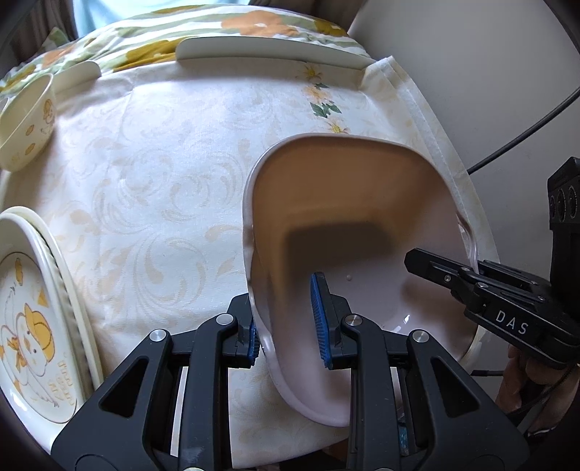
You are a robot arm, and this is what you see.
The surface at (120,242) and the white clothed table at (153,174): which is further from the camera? the white clothed table at (153,174)
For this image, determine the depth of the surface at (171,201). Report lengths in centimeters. 13.8 cm
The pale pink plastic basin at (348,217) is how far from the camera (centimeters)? 16.7 cm
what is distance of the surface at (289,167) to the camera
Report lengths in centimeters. 11.9 cm
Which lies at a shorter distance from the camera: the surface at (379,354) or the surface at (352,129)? the surface at (379,354)
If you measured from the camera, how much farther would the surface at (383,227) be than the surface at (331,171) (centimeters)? 3.6 cm
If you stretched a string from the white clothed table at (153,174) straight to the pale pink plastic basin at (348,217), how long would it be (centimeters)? 15.2 cm
